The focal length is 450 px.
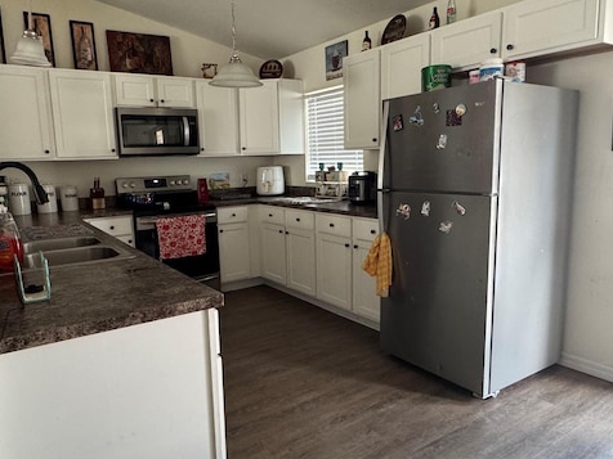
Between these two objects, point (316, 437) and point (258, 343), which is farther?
point (258, 343)

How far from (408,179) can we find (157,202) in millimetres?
2331

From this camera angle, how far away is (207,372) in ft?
4.35

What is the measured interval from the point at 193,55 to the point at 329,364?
3.21 meters

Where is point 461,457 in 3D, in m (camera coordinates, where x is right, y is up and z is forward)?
(0.65, -0.96, 1.93)

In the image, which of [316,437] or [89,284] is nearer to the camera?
[89,284]

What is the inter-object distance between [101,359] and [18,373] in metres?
0.19

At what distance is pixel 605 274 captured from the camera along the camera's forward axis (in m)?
2.59

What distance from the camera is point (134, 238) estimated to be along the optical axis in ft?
11.8

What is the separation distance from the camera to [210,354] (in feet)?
4.33

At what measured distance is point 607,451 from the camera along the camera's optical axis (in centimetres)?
198

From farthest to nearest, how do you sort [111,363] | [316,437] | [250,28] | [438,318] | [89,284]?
[250,28] → [438,318] → [316,437] → [89,284] → [111,363]

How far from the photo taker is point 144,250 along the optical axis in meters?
3.64

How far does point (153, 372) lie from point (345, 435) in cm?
117

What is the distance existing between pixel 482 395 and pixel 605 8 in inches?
77.7

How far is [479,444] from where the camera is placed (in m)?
2.02

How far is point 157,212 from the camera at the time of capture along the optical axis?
145 inches

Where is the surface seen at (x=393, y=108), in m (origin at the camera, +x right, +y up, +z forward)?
(0.50, 0.70, 2.62)

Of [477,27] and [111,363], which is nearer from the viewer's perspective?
[111,363]

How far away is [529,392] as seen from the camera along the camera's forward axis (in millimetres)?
2470

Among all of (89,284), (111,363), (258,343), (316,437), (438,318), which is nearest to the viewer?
(111,363)

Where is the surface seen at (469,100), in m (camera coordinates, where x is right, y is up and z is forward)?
(0.79, 0.63, 2.23)

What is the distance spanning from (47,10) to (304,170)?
2.66 meters
